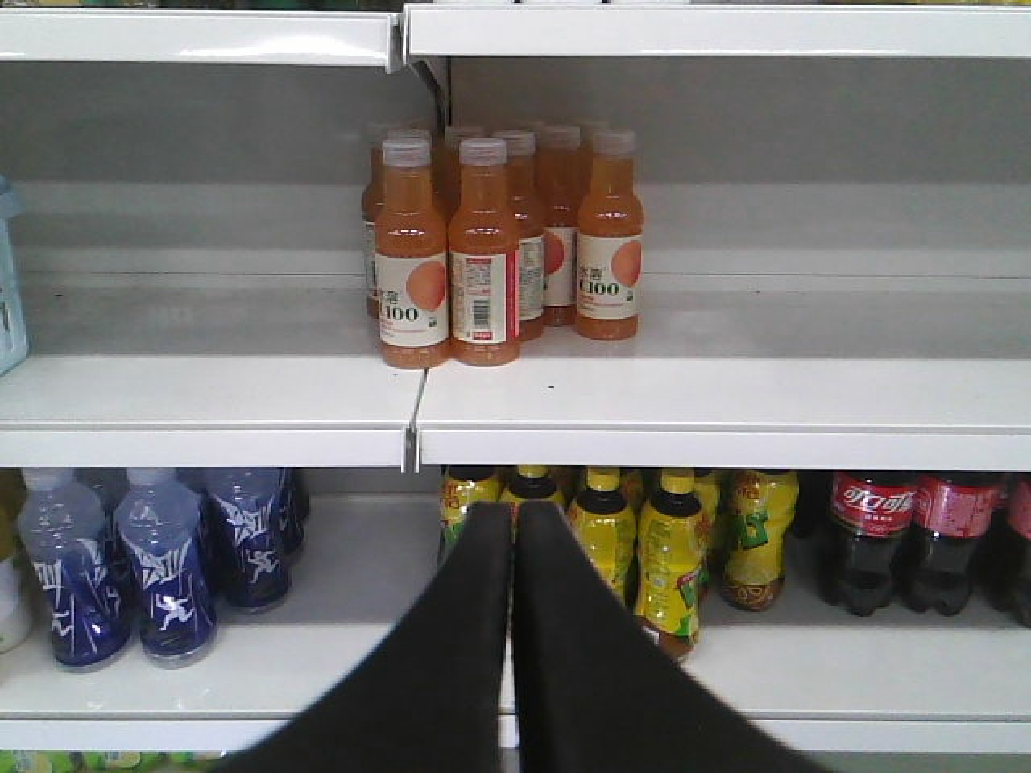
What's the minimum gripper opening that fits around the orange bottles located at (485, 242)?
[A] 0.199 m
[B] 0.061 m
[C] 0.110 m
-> B
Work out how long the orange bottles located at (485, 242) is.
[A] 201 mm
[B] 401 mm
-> A
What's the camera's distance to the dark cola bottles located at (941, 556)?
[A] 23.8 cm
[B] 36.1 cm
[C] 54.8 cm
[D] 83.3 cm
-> D
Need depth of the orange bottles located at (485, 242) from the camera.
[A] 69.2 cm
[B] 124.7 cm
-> A
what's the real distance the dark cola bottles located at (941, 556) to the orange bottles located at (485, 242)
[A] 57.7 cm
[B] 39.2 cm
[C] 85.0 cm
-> A
